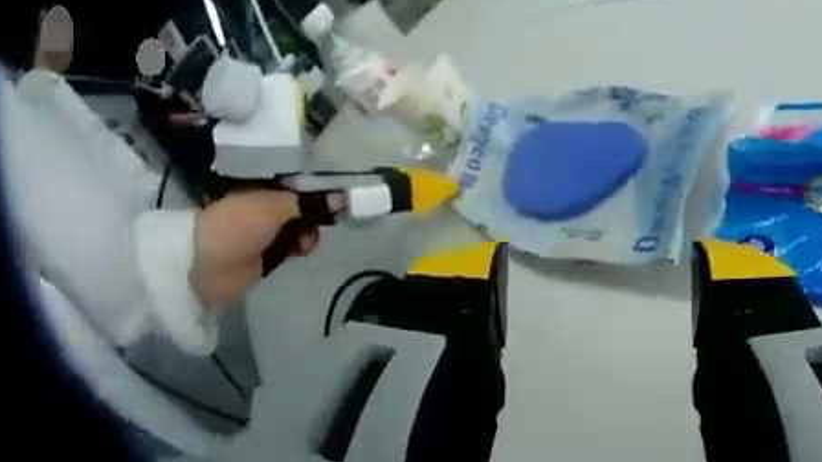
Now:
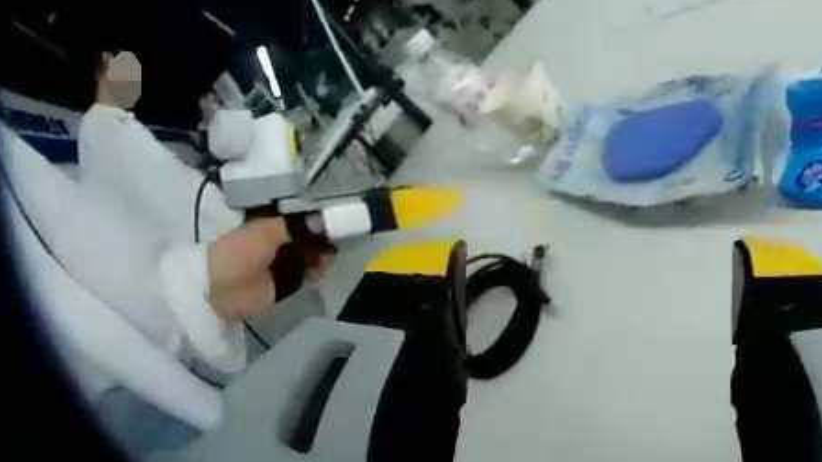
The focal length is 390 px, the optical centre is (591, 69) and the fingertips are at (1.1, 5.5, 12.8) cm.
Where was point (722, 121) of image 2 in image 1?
[645, 157]
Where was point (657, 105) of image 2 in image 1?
[573, 118]
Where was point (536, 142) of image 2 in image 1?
[435, 143]
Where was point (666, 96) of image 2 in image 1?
[584, 108]
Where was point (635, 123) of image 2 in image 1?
[545, 138]
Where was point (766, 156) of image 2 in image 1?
[690, 224]
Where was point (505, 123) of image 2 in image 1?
[402, 119]
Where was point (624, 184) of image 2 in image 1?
[523, 219]
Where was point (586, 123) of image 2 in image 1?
[491, 129]
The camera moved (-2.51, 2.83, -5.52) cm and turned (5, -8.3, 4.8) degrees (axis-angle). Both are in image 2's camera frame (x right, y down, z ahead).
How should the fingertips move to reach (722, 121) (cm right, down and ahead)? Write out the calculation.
Match in image 1: (645, 157)
Lens distortion: small
Corrected for the turn = (645, 157) rotated by (-5, 8.3, -4.8) degrees = (715, 190)
Shift in y = 190 − 121 = 69 px
Pixels from centre = 190 − 69 = 121 px
Depth = (focal length × move down − pixels from centre × move ahead) / shift = (390 × 2.83 − 121 × (-5.52)) / 69 = (1103.7 − (-667.92)) / 69 = 1771.62 / 69 = 25.7 cm
Right of the camera ≈ 9.0 cm
Down from the camera ≈ 3.6 cm
Offset = (right, down, depth) − fingertips = (9.0, 3.6, 25.7) − (1.1, 5.5, 12.8) = (7.9, -1.9, 12.9) cm
If I closed now, would that point be between the fingertips? no
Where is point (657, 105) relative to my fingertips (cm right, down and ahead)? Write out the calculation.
Match in image 1: (573, 118)
Lens distortion: small
Corrected for the turn = (573, 118) rotated by (-5, 8.3, -4.8) degrees = (635, 152)
Shift in y = 152 − 105 = 47 px
Pixels from centre = 152 − 69 = 83 px
Depth = (focal length × move down − pixels from centre × move ahead) / shift = (390 × 2.83 − 83 × (-5.52)) / 47 = (1103.7 − (-458.16)) / 47 = 1561.86 / 47 = 33.2 cm
Right of the camera = (x − centre x) × depth / focal length = (657 − 591) × 33.2 / 390 = 5.6 cm
Down from the camera = (y − centre y) × depth / focal length = (105 − 69) × 33.2 / 390 = 3.1 cm
Offset = (right, down, depth) − fingertips = (5.6, 3.1, 33.2) − (1.1, 5.5, 12.8) = (4.5, -2.4, 20.4) cm
If I closed now, would that point be between the fingertips? no
